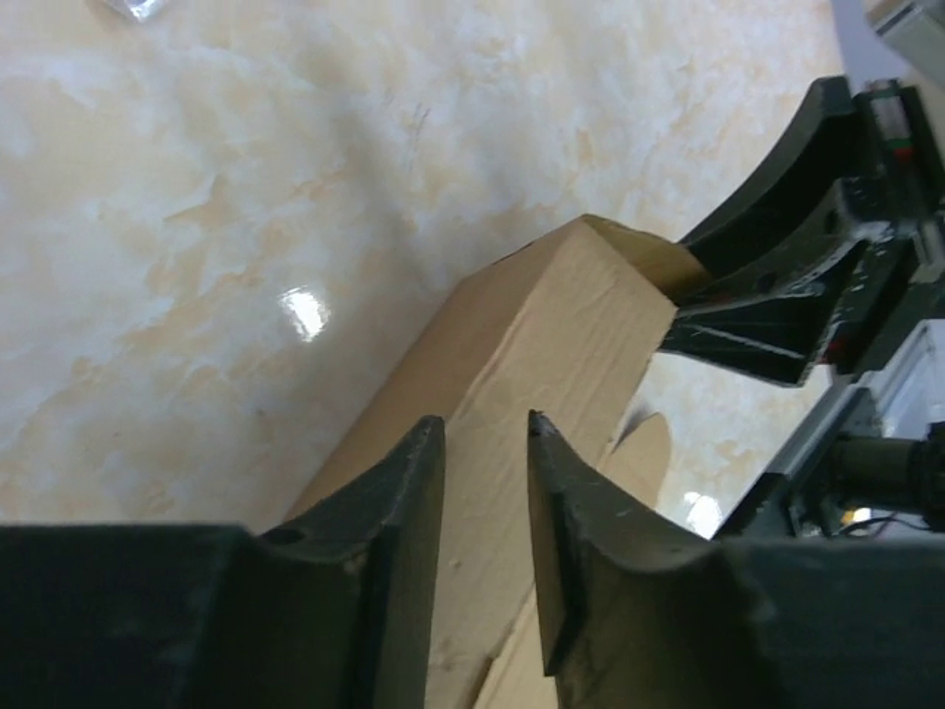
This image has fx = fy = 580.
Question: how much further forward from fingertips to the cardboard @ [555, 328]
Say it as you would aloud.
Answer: four centimetres

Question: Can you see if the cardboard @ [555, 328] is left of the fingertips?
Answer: no

